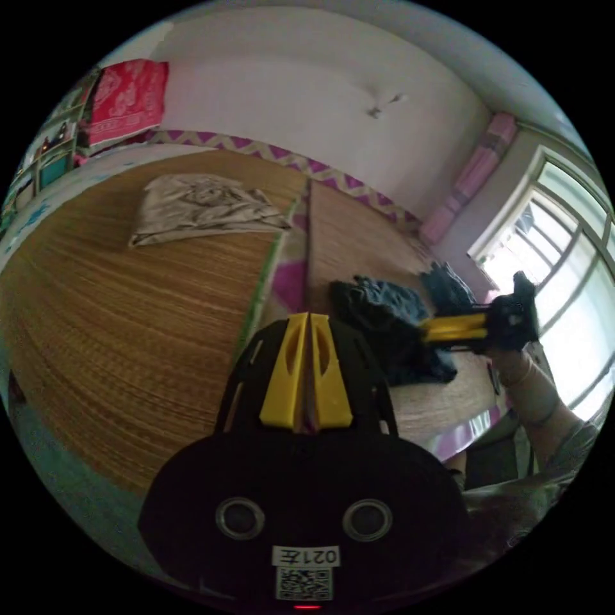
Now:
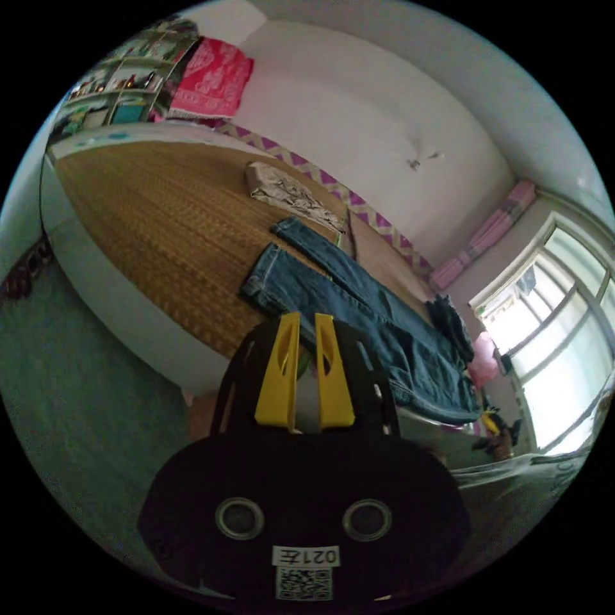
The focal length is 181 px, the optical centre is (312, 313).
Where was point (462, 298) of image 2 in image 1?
[460, 249]
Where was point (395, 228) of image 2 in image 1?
[369, 186]
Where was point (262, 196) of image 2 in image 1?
[148, 238]
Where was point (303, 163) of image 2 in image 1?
[248, 144]
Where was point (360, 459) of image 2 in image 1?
on the gripper
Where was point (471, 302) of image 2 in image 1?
[469, 251]
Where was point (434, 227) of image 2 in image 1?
[413, 177]
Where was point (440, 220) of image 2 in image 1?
[418, 168]
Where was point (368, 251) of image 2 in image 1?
[332, 233]
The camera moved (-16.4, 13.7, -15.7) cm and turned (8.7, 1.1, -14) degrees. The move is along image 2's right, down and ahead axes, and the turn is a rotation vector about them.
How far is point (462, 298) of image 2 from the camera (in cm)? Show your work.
Match in image 1: (460, 249)
Lens distortion: too large to triangulate
Estimated depth ≈ 160.6 cm
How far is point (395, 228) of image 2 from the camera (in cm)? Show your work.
Match in image 1: (369, 186)
Lens distortion: too large to triangulate
Estimated depth ≈ 193.2 cm
